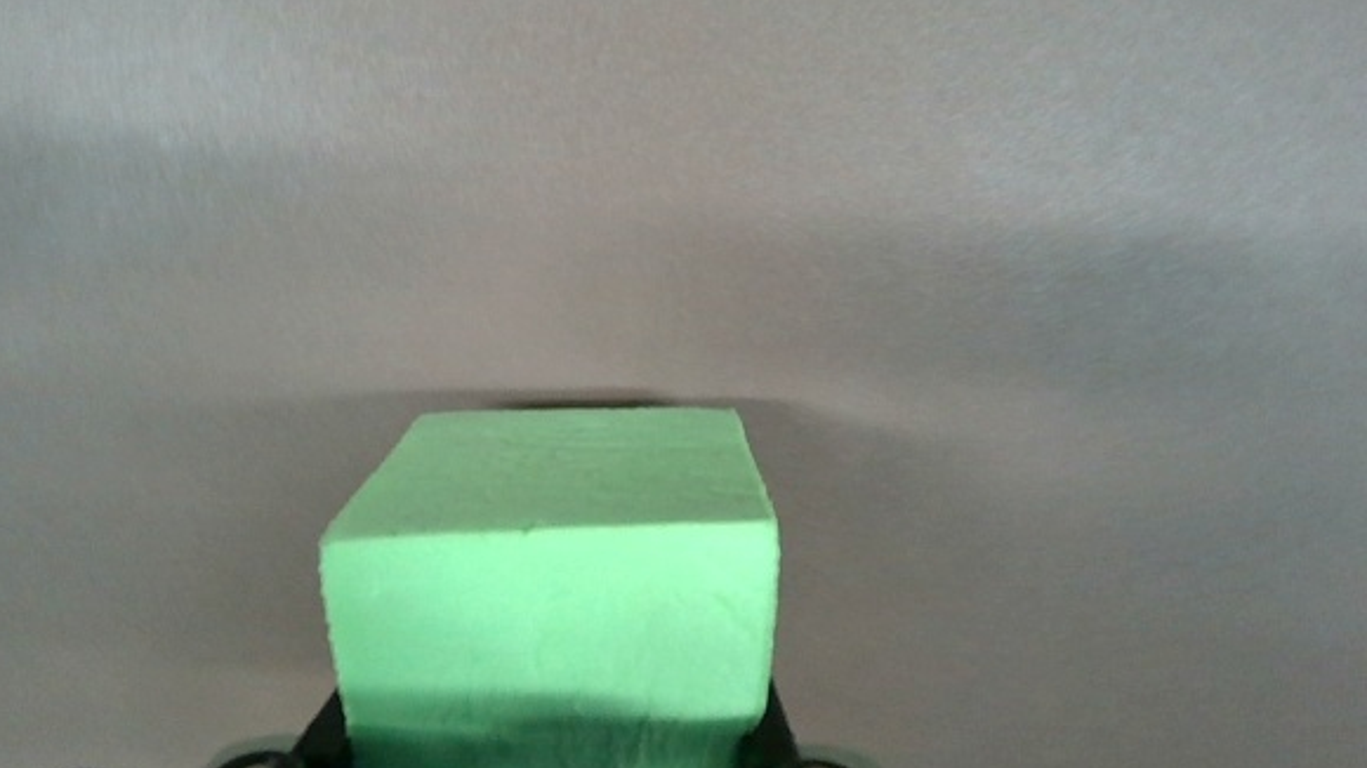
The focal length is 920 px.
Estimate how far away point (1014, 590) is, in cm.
20.6
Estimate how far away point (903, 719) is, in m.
0.214
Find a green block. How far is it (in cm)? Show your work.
Pixel: (547, 578)
Edges: (338, 672), (769, 659)
Size in pixels = sqrt((769 - 338)^2 + (672 - 659)^2) = 431 px
Physical size ≈ 5.8 cm
Depth = focal length * physical size / size in pixels = 920 * 5.8 / 431 = 12.4 cm
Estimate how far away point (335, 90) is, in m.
0.184
